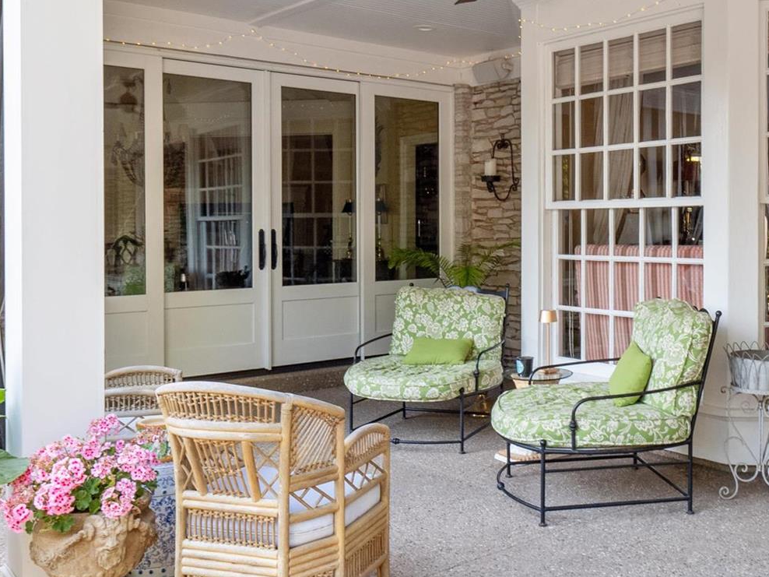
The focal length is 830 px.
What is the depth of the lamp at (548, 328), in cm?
483.0
